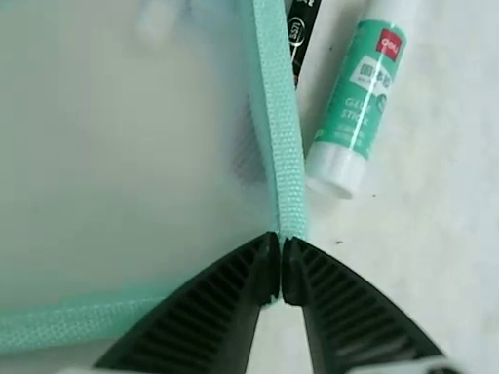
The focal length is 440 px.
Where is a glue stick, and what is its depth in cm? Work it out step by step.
Pixel: (362, 87)
Endpoints: (338, 74), (388, 92)
Span in the image = sqrt((388 - 338)^2 + (92 - 74)^2) = 53 px
True span ≈ 1.9 cm
Depth = focal length * true span / span in the image = 440 * 1.9 / 53 = 15.8 cm
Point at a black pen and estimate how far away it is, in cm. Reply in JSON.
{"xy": [310, 8], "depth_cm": 16.6}
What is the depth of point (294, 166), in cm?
14.6
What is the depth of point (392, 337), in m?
0.088
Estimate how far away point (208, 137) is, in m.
0.155
